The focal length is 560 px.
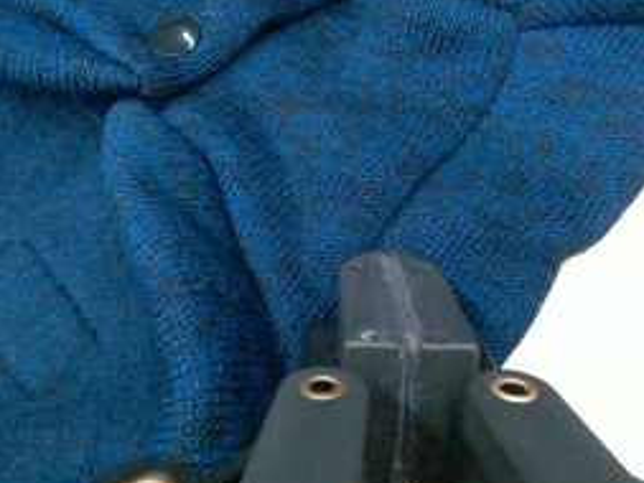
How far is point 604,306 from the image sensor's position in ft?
0.379

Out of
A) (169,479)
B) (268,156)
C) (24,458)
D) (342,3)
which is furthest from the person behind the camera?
(342,3)

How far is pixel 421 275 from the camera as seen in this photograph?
0.088 meters

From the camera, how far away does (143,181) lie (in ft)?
0.324

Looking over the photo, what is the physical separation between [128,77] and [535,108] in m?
0.081

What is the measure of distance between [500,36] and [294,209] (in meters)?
0.063

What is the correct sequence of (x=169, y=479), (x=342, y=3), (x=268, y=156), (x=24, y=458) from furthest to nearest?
1. (x=342, y=3)
2. (x=268, y=156)
3. (x=24, y=458)
4. (x=169, y=479)

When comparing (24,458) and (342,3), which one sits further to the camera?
(342,3)

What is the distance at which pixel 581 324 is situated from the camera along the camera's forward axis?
0.114 metres

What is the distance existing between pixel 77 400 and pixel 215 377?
2.5cm

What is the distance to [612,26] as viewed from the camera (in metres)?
0.116

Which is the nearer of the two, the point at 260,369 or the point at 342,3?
the point at 260,369

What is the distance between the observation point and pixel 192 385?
8.4 centimetres

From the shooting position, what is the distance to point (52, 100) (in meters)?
0.122

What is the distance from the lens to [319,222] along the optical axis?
0.321 ft

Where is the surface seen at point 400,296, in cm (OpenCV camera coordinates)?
(1.2, 0.8, 8.3)

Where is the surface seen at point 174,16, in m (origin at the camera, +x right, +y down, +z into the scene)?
(-0.032, -0.049, 0.122)

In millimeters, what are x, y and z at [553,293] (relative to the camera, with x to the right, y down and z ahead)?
(43, 10, 101)

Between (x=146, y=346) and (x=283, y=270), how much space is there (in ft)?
0.087

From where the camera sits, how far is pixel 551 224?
3.78 inches

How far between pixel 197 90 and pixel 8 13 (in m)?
0.042

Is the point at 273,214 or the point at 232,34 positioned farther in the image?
the point at 232,34

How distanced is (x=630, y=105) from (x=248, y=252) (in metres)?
0.077
